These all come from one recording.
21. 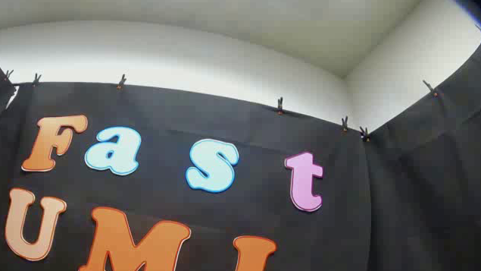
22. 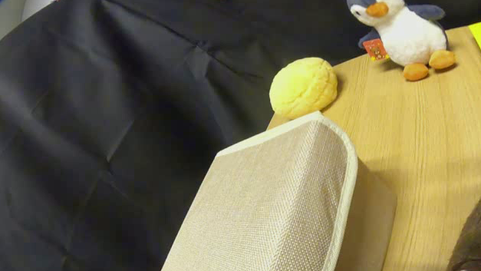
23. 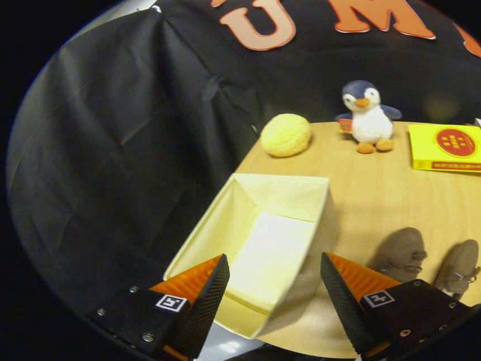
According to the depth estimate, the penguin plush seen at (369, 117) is 14.5 inches from the camera.
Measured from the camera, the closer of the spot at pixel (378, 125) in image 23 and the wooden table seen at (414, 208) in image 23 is the wooden table seen at (414, 208) in image 23.
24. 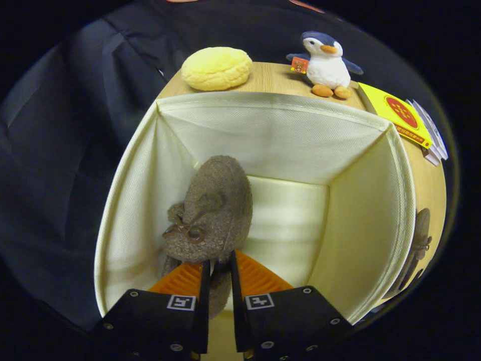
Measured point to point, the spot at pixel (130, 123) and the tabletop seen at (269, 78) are 24.3 inches apart.
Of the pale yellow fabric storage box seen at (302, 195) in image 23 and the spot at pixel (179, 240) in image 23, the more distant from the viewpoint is the spot at pixel (179, 240) in image 23.
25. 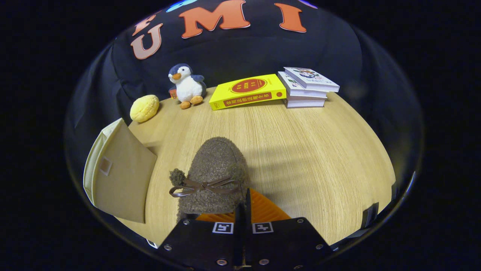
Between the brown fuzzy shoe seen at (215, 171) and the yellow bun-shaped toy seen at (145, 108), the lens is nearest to the brown fuzzy shoe.
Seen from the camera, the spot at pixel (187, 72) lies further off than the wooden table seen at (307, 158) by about 5.6 inches.
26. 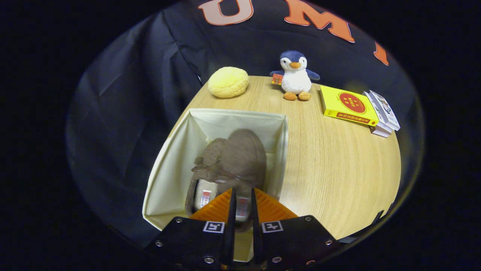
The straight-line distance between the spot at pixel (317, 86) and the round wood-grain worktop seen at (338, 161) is 17.6 inches.
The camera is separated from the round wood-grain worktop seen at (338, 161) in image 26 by 11.5 inches.
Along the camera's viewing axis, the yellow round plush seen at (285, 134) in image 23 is 20.1 inches out.
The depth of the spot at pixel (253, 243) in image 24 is 8.6 inches.
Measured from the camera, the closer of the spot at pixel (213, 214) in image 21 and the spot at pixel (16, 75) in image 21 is the spot at pixel (213, 214) in image 21.
